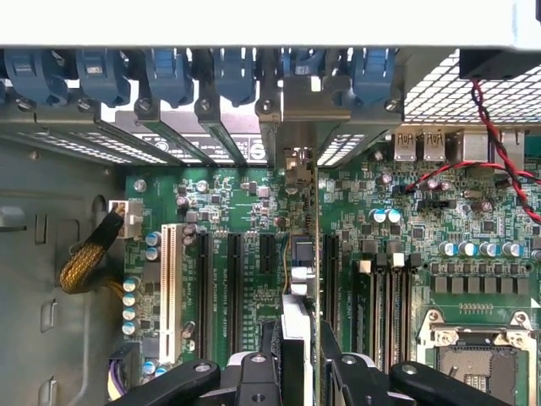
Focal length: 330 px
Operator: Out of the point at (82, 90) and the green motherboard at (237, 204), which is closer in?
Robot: The point at (82, 90)
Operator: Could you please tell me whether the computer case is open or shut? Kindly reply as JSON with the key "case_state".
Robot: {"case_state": "open"}
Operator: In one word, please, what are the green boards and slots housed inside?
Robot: Computer
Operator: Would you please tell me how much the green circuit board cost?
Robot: Sorry, I can't tell its price.
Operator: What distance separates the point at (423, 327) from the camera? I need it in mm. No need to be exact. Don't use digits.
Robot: Two hundred fifteen millimetres
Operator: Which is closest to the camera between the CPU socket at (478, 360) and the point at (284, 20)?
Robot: The point at (284, 20)
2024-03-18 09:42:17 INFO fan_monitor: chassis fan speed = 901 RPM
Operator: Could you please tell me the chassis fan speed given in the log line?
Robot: 901 RPM
